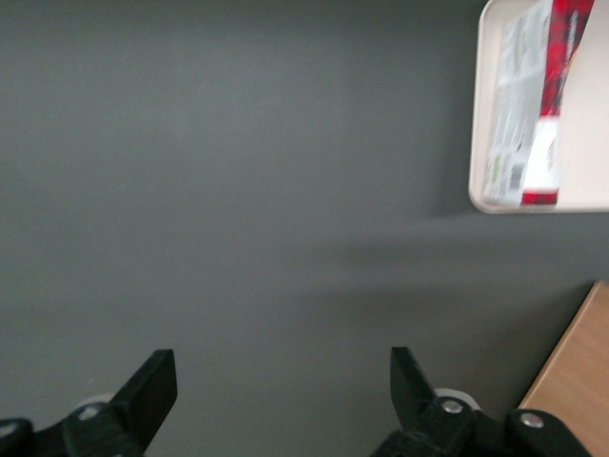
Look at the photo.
- Could you estimate how far the box at 533,104 is from the camera (cm)? A rough figure will do. Digits only.
= 40
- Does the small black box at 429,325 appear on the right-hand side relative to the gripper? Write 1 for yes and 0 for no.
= No small black box in view.
